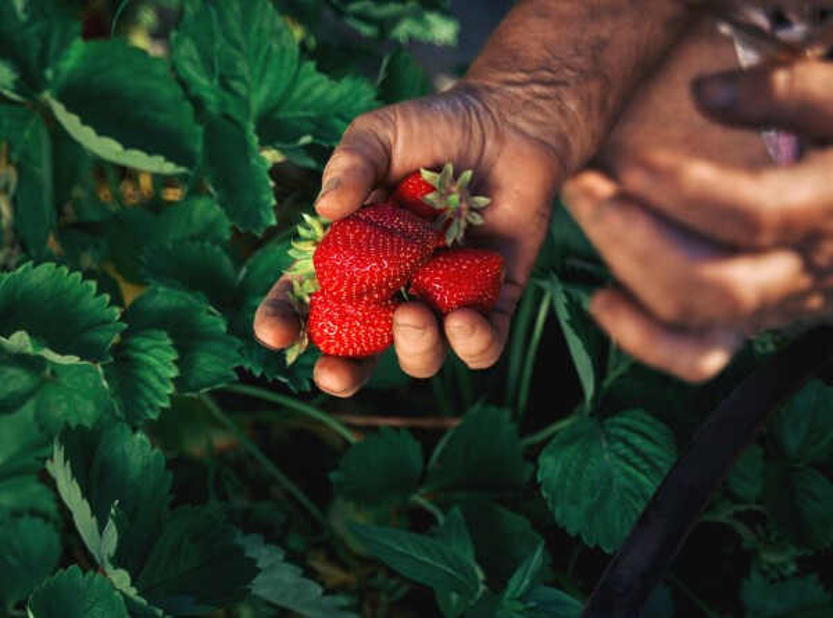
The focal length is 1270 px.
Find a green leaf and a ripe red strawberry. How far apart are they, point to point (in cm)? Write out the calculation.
Green leaf: pixel (125, 107), depth: about 56.3 cm
Ripe red strawberry: pixel (372, 253), depth: about 47.3 cm
Offset across the image: about 13.2 cm
Depth offset = 56.3 - 47.3 = 9.0 cm
Straight-line distance = sqrt(offset across the image^2 + depth offset^2) = sqrt(13.2^2 + 9.0^2) = 16.0 cm
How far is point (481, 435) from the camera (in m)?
0.578
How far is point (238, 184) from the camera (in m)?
0.554
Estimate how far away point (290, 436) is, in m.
0.664
